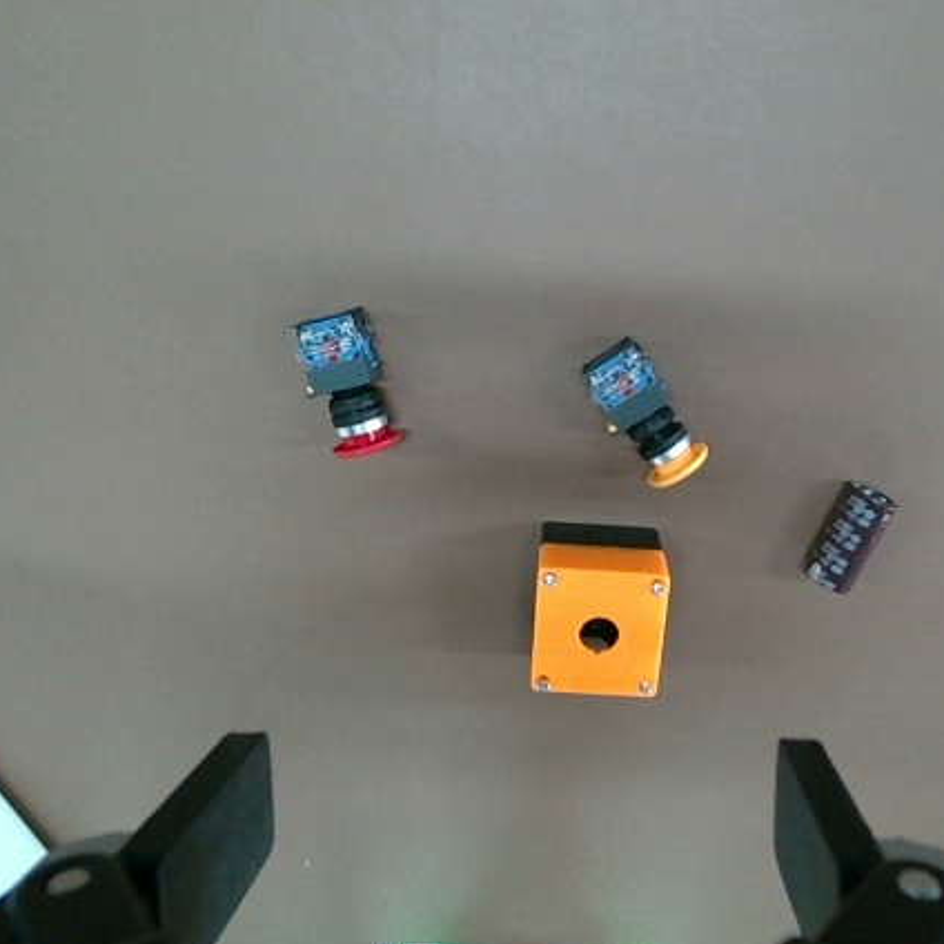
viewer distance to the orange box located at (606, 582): 47 cm.
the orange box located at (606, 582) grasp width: 7 cm.
